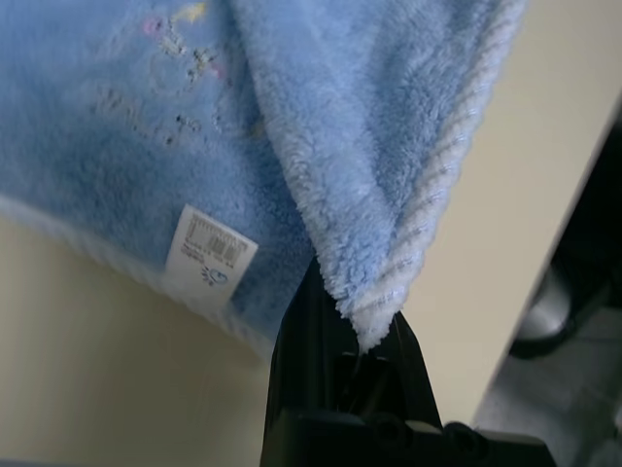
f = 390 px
estimated depth of pixel (198, 419) (cm):
15.6
depth reading for pixel (119, 358) (cm):
15.1
lens-to-pixel (73, 320) distance (cm):
14.8
depth at pixel (49, 398) (cm):
14.5
depth reading for pixel (32, 284) (cm):
14.6
